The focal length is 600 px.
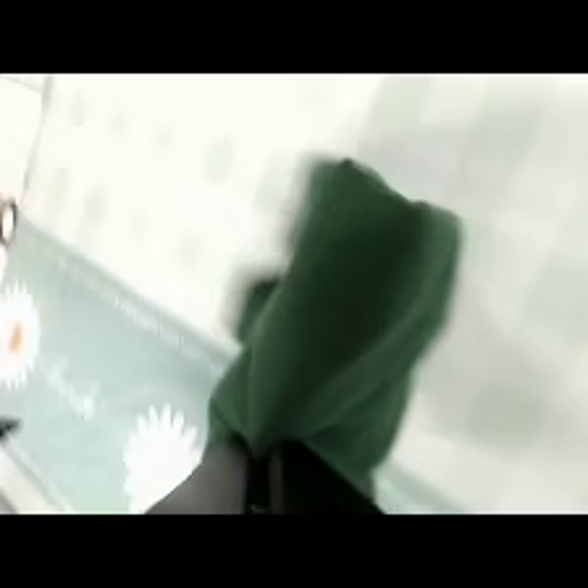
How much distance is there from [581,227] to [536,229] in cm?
2.3

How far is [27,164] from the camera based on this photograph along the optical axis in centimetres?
72.6

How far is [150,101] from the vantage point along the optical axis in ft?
1.90

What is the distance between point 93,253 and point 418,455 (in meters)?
0.41

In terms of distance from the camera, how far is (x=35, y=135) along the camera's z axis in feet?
2.35

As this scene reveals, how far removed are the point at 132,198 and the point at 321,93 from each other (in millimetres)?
235

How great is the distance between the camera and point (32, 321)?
2.353ft

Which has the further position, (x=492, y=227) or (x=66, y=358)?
(x=66, y=358)

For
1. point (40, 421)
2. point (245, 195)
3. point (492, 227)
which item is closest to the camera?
point (492, 227)

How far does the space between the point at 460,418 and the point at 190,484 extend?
273mm

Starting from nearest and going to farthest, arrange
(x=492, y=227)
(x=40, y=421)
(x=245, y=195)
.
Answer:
(x=492, y=227) → (x=245, y=195) → (x=40, y=421)

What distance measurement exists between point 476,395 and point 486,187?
0.411ft

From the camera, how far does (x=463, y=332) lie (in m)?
0.37

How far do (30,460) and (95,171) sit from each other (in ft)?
1.13

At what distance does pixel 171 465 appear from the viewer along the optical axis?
21.68 inches

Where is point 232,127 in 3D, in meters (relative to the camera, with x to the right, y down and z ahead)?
(-0.019, -0.168, 0.505)

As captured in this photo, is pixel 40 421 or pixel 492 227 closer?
pixel 492 227

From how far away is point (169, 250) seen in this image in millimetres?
559

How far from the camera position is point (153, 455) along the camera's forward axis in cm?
56.8

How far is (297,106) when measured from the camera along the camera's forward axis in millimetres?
457

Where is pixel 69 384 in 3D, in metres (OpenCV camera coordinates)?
(-0.205, 0.064, 0.663)

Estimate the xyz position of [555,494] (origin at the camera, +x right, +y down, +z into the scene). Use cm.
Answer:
(17.0, 9.6, 34.3)
